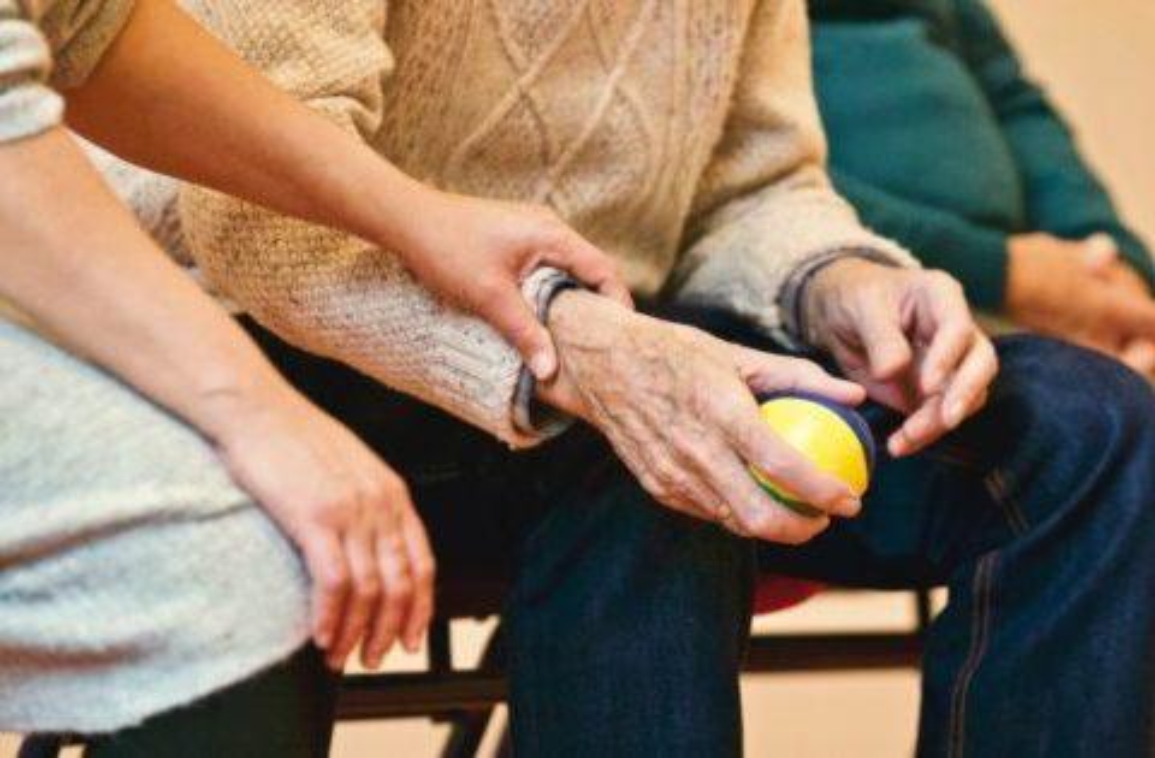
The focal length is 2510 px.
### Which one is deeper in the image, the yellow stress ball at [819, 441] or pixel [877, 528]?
pixel [877, 528]

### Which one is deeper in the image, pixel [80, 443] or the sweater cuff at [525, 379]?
the sweater cuff at [525, 379]

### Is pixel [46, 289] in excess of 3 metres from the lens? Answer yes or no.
no

